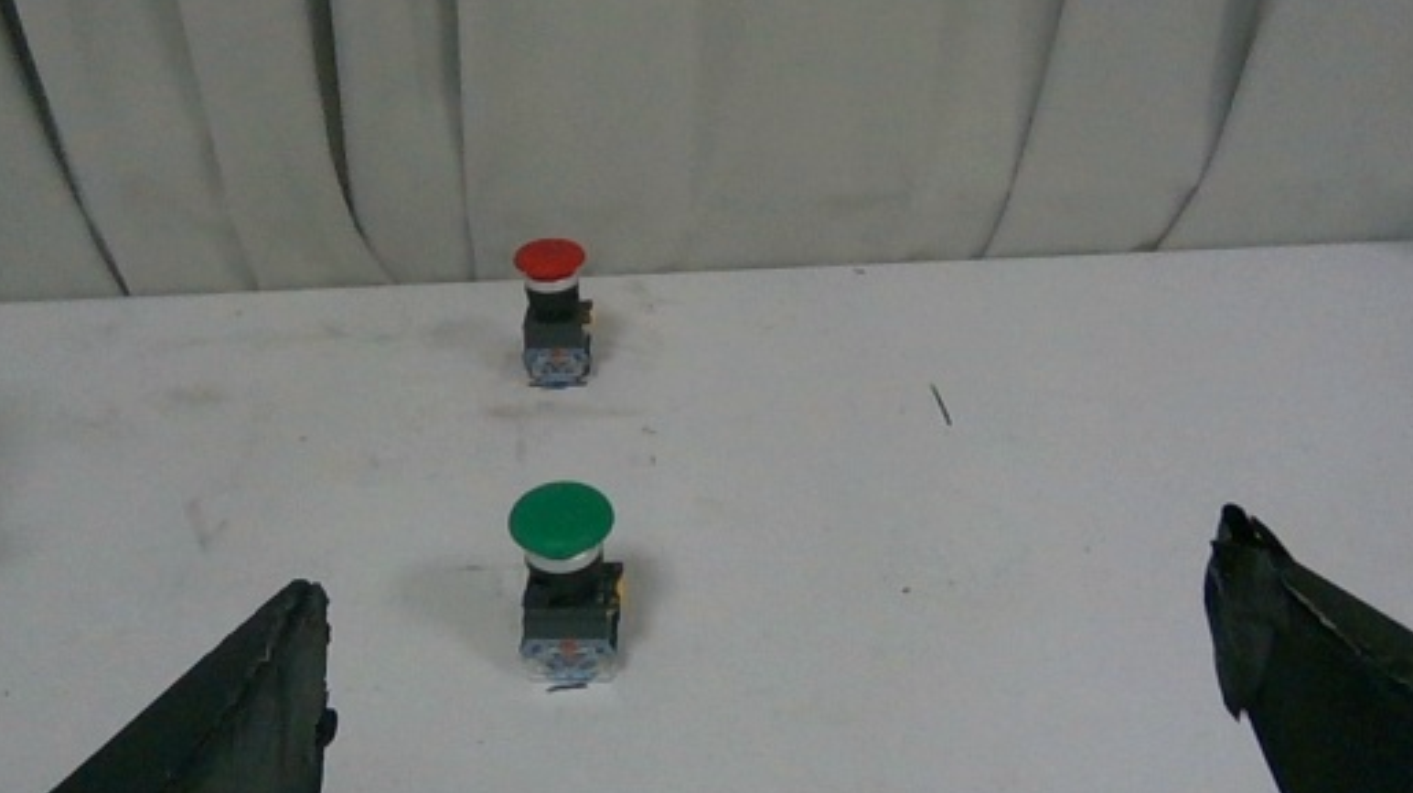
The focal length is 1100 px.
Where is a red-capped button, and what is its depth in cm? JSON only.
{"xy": [547, 259], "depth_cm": 57.7}
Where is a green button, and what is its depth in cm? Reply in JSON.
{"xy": [561, 519], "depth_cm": 39.3}
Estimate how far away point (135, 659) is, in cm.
44.3
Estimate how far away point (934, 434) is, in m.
0.56
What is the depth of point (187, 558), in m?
0.49
